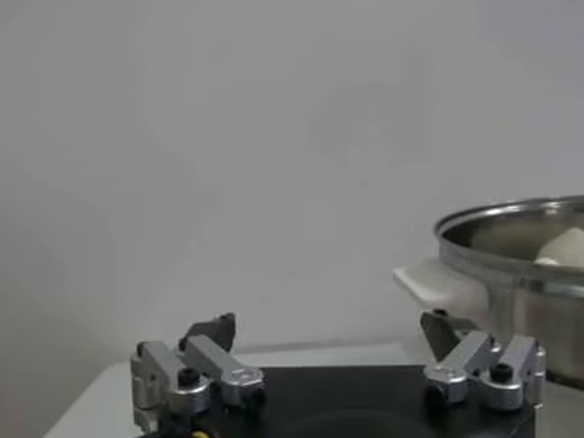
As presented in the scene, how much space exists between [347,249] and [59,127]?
441 mm

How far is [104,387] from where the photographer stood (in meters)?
0.655

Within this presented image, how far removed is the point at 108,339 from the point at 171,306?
0.114 meters

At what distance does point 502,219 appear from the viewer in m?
0.467

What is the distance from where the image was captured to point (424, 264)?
1.216 feet

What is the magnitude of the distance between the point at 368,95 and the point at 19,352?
2.135ft

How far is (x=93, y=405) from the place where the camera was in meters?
0.605

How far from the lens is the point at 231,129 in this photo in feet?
2.149

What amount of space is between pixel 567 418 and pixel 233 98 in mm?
525

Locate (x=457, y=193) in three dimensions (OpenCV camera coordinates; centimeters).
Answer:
(23.1, -3.6, 65.7)

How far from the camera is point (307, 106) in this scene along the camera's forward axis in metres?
0.644

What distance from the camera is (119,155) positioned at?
2.197 feet

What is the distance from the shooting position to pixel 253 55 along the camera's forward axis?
2.081ft

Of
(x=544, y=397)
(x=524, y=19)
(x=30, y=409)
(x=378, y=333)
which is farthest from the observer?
(x=30, y=409)

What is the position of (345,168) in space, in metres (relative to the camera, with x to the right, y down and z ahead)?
(0.074, -0.070, 0.658)

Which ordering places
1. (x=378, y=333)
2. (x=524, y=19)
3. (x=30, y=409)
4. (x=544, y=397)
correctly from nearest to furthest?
1. (x=544, y=397)
2. (x=524, y=19)
3. (x=378, y=333)
4. (x=30, y=409)

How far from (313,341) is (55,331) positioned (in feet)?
1.291

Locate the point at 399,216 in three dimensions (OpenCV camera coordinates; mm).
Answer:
(152, -4, 667)

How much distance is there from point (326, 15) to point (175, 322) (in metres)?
0.486

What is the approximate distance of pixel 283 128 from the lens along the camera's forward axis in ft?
2.138

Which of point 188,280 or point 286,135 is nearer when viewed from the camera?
point 286,135

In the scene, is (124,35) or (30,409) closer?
(124,35)

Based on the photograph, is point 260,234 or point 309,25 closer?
point 309,25
